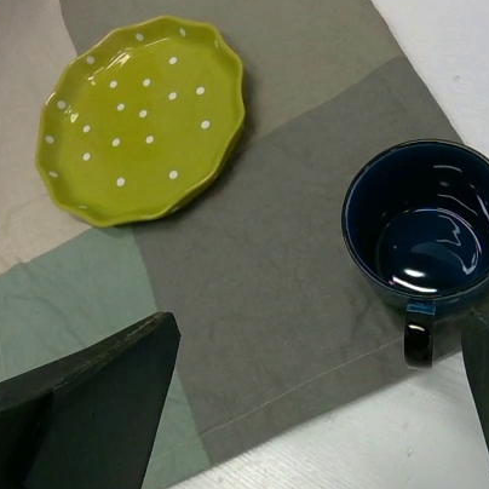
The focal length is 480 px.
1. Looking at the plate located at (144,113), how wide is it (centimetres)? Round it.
About 19 centimetres, judging by the image.
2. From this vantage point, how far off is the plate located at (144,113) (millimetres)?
Maybe 411 millimetres.
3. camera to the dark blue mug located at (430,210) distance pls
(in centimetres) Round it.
That's 32 centimetres.
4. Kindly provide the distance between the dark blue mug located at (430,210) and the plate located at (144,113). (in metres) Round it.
Somewhere around 0.26 metres.
